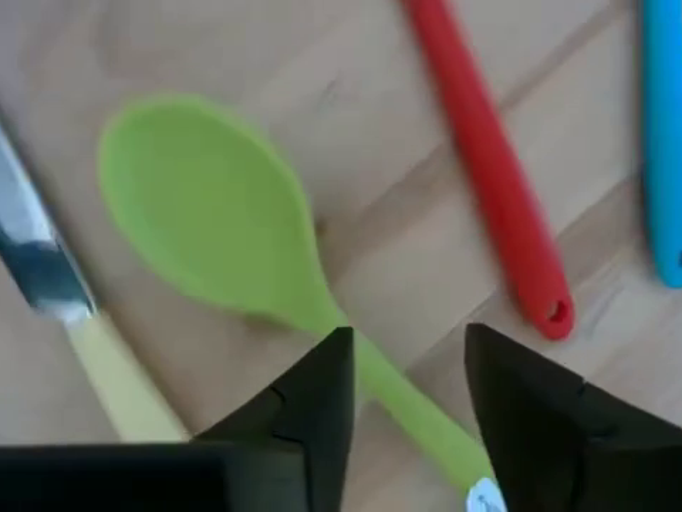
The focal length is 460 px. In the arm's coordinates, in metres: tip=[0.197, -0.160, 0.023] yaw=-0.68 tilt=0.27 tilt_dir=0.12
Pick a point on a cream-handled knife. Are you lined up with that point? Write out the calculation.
Cream-handled knife: at (40, 270)
Spot straight below the gripper: (374, 303)
Offset right in the image ≈ -0.095 m
Offset up in the image ≈ 0.013 m
Image right, in the arm's axes = (cos(yaw), sin(yaw)) = (cos(-0.68), sin(-0.68)) = (0.778, -0.629)
Image up, in the arm's axes = (-sin(yaw), cos(yaw)) = (0.629, 0.778)
Move = offset right × image right + offset up × image up = -0.095 × (0.778, -0.629) + 0.013 × (0.629, 0.778) = (-0.066, 0.070) m
Goal = tip + move = (0.197, -0.160) + (-0.066, 0.070) = (0.131, -0.090) m
Length of the move = √((-0.066)² + 0.070²) = 0.096 m
Lined up (within 0.02 m)? 0.096 ≥ 0.02, so no
